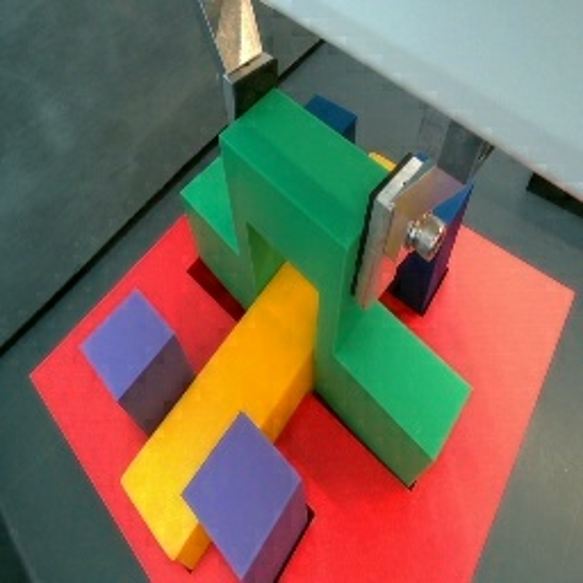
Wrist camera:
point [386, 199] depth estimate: 106 millimetres
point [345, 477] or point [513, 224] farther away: point [513, 224]
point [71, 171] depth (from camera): 309 millimetres
